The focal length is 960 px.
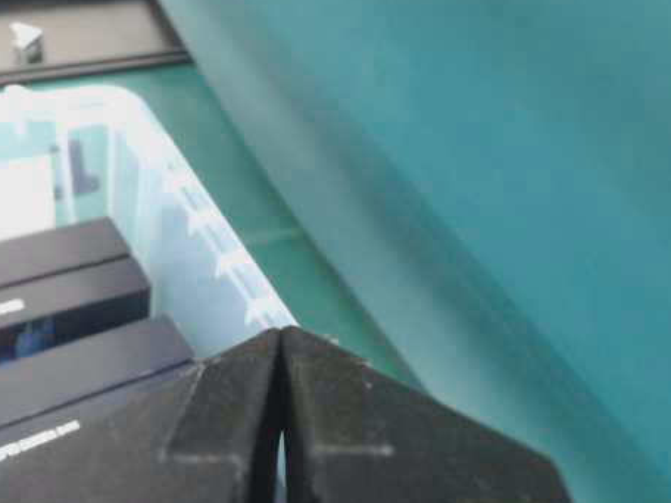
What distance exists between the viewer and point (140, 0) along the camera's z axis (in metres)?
0.821

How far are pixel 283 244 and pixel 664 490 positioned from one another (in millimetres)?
286

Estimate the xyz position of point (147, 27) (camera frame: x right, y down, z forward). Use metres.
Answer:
(-0.154, -0.184, 0.789)

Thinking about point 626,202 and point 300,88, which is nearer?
point 626,202

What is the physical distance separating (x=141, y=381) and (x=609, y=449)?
222 mm

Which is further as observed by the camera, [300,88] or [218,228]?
[300,88]

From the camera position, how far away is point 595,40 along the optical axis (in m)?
0.434

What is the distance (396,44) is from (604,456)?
25.5 cm

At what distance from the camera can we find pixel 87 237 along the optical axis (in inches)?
17.59

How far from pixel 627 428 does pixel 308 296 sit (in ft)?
0.706

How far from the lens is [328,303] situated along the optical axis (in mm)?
585

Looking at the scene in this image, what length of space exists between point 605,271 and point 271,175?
282 millimetres

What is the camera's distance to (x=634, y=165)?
0.424m

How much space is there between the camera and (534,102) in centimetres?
47.0

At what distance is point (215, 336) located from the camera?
40.7cm

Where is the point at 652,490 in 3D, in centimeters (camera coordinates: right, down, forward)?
(14.2, 10.7, 43.2)

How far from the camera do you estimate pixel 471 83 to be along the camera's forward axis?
50.6 centimetres

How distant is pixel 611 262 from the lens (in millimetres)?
442

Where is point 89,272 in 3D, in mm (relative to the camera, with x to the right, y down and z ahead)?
(-112, 10, 429)

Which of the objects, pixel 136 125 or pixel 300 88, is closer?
pixel 136 125

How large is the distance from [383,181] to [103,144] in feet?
0.597
